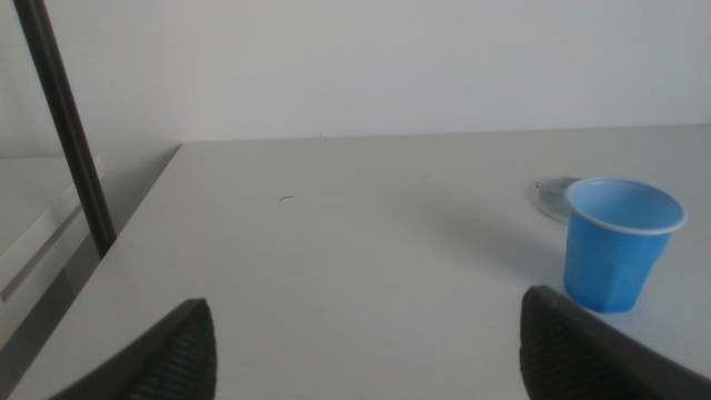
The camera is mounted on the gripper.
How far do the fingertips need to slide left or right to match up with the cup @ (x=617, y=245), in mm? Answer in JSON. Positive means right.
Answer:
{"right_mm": 159}
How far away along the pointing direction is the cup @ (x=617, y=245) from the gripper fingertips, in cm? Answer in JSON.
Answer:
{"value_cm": 18}
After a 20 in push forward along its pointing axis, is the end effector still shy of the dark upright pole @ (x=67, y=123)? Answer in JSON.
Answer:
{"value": false}
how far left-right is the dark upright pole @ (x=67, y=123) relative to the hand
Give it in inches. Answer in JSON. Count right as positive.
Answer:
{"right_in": -9}
